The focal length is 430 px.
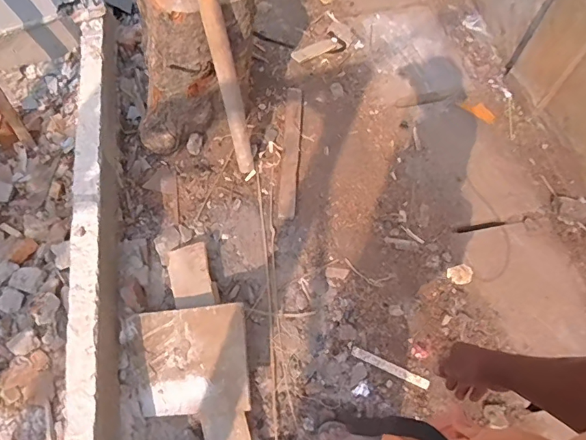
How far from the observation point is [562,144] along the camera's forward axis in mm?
1722

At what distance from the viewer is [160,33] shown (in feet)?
3.793

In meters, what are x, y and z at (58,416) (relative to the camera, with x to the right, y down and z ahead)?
(-0.601, 0.503, 1.068)

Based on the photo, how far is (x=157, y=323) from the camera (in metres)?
1.187

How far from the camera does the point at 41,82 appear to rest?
5.126 ft

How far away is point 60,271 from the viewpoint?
124.0cm

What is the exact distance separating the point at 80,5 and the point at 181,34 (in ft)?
2.017

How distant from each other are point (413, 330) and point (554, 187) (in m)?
0.850

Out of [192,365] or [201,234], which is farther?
[201,234]

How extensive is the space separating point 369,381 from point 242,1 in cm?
114.4

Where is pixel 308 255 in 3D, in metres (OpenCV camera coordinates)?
(0.050, 0.118, 1.440)

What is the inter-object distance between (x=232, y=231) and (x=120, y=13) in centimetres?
127.4

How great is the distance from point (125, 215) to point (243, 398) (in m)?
0.712

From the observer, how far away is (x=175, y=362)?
1.164 meters

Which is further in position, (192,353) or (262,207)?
(262,207)

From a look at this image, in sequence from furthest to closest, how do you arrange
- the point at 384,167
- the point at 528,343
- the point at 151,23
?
1. the point at 384,167
2. the point at 528,343
3. the point at 151,23

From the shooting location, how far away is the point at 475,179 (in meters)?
1.678

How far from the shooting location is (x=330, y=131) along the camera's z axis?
1688 millimetres

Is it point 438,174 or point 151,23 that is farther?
point 438,174

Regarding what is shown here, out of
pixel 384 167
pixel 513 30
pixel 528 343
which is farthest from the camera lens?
pixel 513 30

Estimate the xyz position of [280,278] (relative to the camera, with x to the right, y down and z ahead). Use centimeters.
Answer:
(-4.1, 18.9, 139.6)

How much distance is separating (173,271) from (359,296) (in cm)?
59.5

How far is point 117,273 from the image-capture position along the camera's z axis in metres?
1.263
